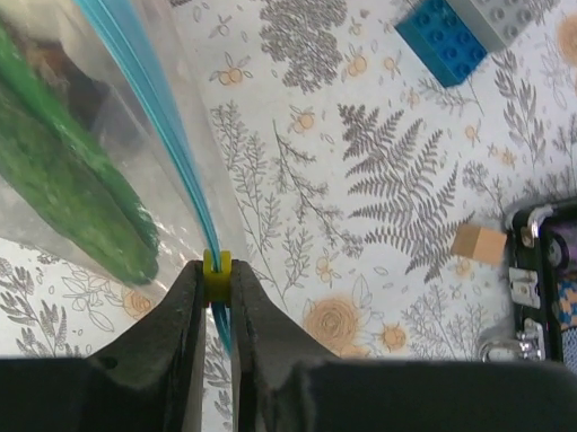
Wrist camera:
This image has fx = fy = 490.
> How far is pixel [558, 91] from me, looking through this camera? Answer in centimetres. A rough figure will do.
44 cm.
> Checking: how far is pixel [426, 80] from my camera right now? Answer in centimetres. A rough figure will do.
39 cm.
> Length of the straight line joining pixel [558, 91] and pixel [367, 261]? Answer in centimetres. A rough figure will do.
22 cm.
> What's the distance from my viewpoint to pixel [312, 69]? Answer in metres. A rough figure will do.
0.36 m.
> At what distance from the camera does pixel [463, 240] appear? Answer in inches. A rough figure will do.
16 in.
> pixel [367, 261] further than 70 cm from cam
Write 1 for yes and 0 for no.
0
